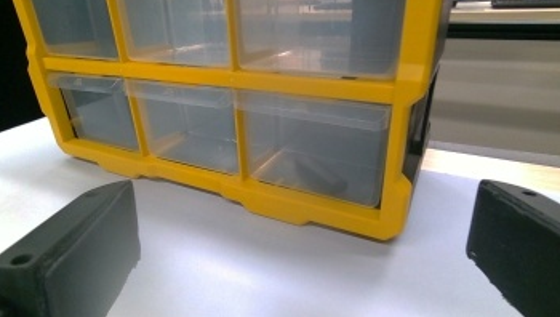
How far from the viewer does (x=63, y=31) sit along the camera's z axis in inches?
13.34

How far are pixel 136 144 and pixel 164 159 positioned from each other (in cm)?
3.6

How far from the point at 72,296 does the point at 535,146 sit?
1544 mm

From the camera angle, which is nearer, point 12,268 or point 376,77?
point 12,268

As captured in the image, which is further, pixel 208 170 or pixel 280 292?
pixel 208 170

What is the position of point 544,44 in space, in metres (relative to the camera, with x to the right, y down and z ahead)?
(0.846, -0.366, 1.137)

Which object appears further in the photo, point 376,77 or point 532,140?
point 532,140

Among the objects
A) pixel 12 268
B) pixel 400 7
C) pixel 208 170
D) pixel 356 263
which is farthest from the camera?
pixel 208 170

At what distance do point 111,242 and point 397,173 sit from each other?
19.2 centimetres

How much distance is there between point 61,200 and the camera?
1.072ft

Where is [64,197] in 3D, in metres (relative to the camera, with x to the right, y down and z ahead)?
(-0.211, 0.038, 0.332)

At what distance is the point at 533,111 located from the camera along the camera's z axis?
122.7 centimetres

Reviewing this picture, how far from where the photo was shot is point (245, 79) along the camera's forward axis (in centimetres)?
25.7

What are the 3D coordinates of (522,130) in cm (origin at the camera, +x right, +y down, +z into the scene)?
(87.1, -10.0, 126.7)

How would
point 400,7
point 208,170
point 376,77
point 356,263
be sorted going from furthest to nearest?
point 208,170, point 356,263, point 376,77, point 400,7

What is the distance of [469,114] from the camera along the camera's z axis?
132.2cm

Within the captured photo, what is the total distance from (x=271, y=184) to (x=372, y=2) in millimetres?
156

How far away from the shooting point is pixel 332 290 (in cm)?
22.0

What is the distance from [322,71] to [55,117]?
320 millimetres

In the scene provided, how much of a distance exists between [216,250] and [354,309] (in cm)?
10.8

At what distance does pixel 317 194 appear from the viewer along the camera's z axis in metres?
0.276

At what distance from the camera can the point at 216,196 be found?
32.4cm

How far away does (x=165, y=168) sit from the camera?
33.5cm
